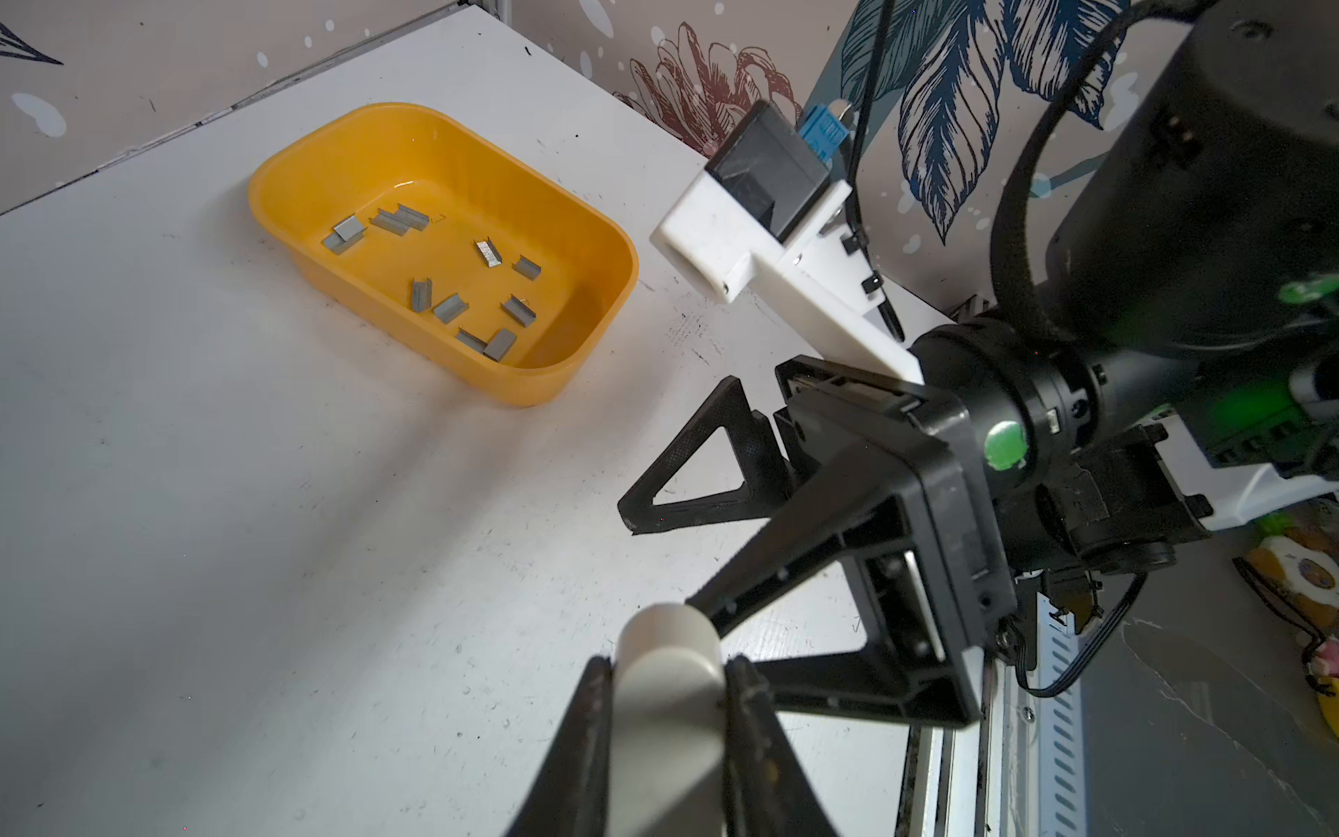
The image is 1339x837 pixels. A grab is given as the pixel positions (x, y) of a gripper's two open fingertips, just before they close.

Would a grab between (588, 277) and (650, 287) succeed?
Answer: Yes

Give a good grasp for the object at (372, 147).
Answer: [[342, 347], [416, 300]]

